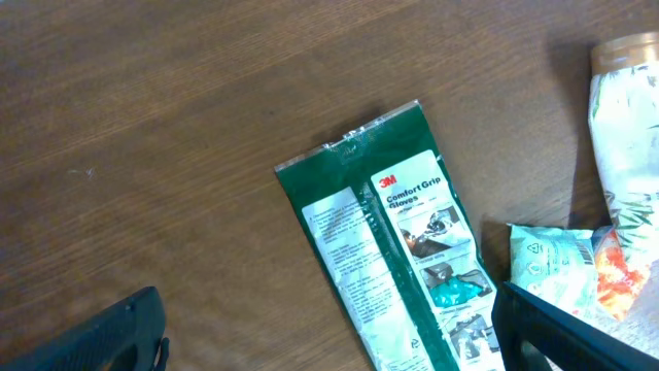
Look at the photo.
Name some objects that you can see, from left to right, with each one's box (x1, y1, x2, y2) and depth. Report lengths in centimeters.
teal plastic packet: [275, 101, 504, 371]; 30.2 cm
teal plastic packet: [510, 225, 598, 321]; 29.1 cm
white tube with brown cap: [589, 32, 659, 265]; 30.5 cm
orange plastic packet: [593, 227, 650, 321]; 30.7 cm

